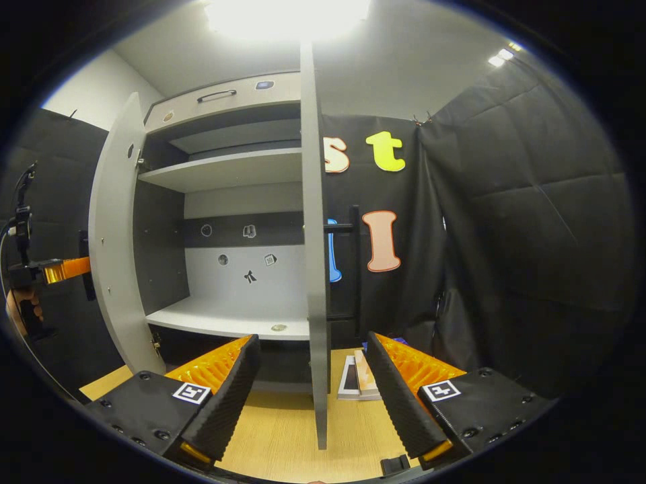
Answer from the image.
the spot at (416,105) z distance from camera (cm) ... 108.6
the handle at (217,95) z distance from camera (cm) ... 41.1
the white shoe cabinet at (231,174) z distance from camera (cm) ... 54.9
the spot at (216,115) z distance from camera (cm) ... 43.0
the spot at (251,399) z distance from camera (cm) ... 48.3
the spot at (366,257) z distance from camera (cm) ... 103.0
